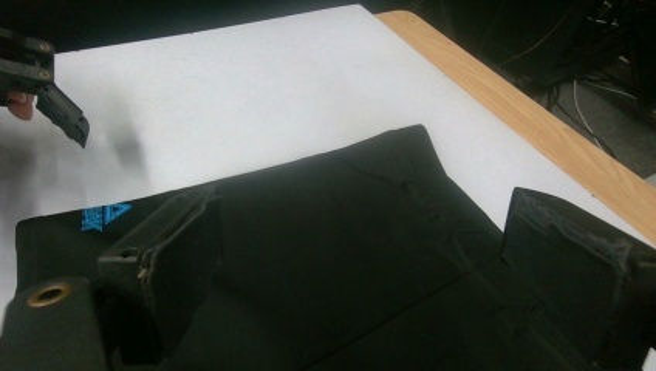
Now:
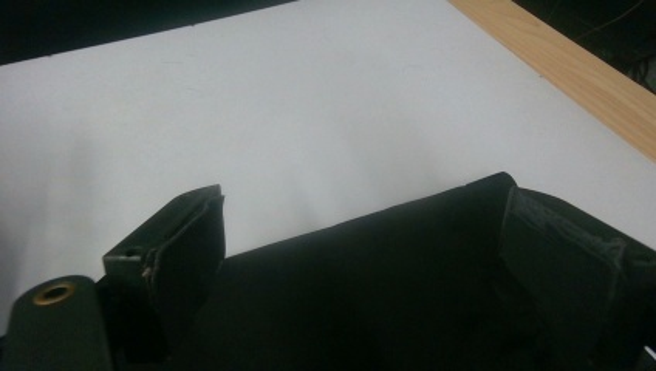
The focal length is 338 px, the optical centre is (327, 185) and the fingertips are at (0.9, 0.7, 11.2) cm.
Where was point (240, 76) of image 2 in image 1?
[232, 69]
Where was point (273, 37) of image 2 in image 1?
[255, 44]
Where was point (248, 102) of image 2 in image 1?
[238, 87]
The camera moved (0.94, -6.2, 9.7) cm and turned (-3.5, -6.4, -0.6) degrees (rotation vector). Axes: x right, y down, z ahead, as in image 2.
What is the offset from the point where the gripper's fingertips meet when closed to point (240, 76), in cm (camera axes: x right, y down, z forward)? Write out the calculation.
In image 1: (232, 69)
Lens distortion: small
With the camera's turn undone = (232, 69) rotated by (3.5, 6.4, 0.6) degrees = (271, 48)
Parallax in x = 271 − 240 = 31 px
Pixels from centre = 271 − 327 = -56 px
Depth = (focal length × move right − pixels from centre × move ahead) / parallax = (338 × 0.94 − (-56) × 9.7) / 31 = (317.72 − (-543.2)) / 31 = 860.92 / 31 = 27.8 cm
Right of the camera = (x − centre x) × depth / focal length = (240 − 327) × 27.8 / 338 = -7.2 cm
Down from the camera = (y − centre y) × depth / focal length = (76 − 185) × 27.8 / 338 = -9.0 cm
Offset = (right, down, depth) − fingertips = (-7.2, -9.0, 27.8) − (0.9, 0.7, 11.2) = (-8.1, -9.7, 16.6) cm
Between the fingers? no
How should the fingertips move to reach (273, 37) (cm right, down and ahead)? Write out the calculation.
In image 1: (255, 44)
Lens distortion: small
With the camera's turn undone = (255, 44) rotated by (3.5, 6.4, 0.6) degrees = (294, 21)
Parallax in x = 294 − 273 = 21 px
Pixels from centre = 294 − 327 = -33 px
Depth = (focal length × move right − pixels from centre × move ahead) / parallax = (338 × 0.94 − (-33) × 9.7) / 21 = (317.72 − (-320.1)) / 21 = 637.82 / 21 = 30.4 cm
Right of the camera = (x − centre x) × depth / focal length = (273 − 327) × 30.4 / 338 = -4.9 cm
Down from the camera = (y − centre y) × depth / focal length = (37 − 185) × 30.4 / 338 = -13.3 cm
Offset = (right, down, depth) − fingertips = (-4.9, -13.3, 30.4) − (0.9, 0.7, 11.2) = (-5.8, -14.0, 19.2) cm
Between the fingers? no
